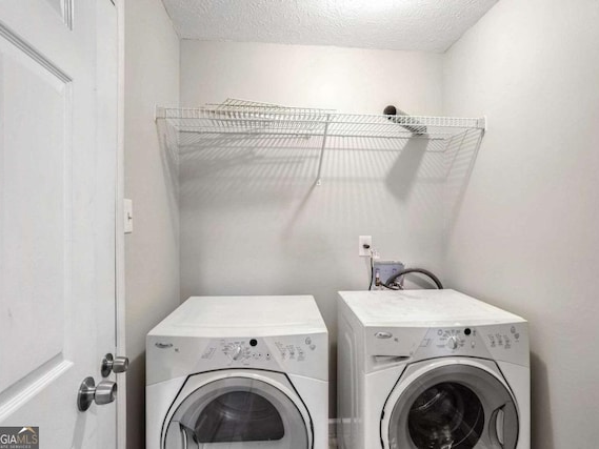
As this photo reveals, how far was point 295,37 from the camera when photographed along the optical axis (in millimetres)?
1754

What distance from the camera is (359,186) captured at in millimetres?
1868

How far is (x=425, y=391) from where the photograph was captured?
46.4 inches

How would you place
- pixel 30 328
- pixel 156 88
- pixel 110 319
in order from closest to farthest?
pixel 30 328 → pixel 110 319 → pixel 156 88

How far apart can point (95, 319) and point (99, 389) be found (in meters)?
0.16

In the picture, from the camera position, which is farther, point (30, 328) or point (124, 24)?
point (124, 24)

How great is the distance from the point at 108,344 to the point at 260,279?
1.02m

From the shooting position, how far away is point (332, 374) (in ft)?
5.95

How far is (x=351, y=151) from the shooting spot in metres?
1.86

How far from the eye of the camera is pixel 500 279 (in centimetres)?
140

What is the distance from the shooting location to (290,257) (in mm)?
1839

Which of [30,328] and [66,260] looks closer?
[30,328]

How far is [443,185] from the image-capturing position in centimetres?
190

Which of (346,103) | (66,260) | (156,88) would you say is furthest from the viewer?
(346,103)

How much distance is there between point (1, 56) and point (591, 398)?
5.89 feet

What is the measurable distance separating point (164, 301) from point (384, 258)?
1.32 metres

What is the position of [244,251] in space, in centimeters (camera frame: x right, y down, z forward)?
(-34, 17, 182)

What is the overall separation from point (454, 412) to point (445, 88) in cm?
185

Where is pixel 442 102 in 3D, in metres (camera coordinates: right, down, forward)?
(0.96, -0.82, 1.91)

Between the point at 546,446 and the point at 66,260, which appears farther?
the point at 546,446

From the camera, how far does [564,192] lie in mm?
1076

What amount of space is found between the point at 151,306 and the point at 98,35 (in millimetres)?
1050

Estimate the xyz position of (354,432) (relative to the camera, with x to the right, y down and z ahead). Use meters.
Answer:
(0.24, 0.91, 1.26)
